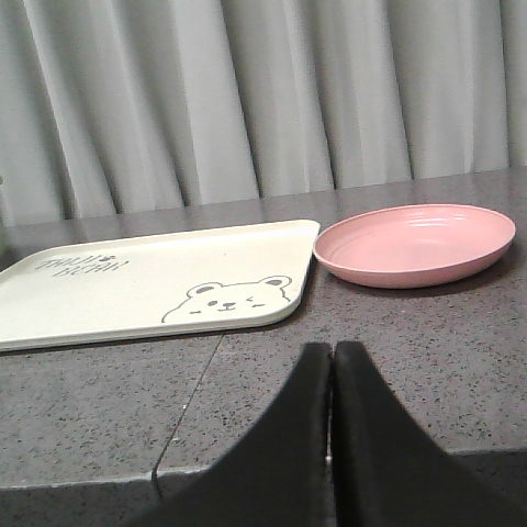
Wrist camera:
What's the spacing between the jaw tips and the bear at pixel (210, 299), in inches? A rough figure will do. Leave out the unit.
16
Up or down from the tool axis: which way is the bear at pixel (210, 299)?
down
